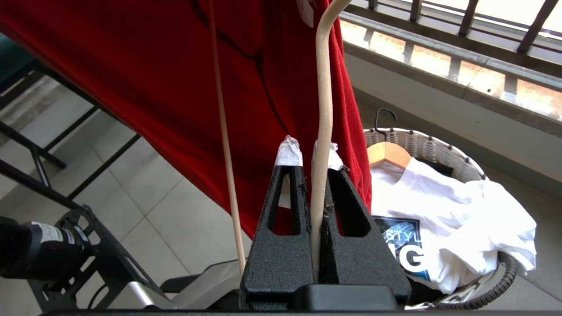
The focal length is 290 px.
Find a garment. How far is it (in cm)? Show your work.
Location: (449, 220)
Endpoints: (453, 178), (453, 291)
Apparent size = 291 - 178 = 113 px
True size ≈ 18.9 cm
Depth = focal length × true size / apparent size = 290 × 18.9 / 113 = 48.5 cm
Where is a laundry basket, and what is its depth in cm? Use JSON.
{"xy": [426, 147], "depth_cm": 59.3}
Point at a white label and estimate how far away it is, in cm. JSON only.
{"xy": [51, 235], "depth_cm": 45.8}
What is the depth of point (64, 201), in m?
1.056
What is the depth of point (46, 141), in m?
1.308
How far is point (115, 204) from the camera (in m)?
1.171
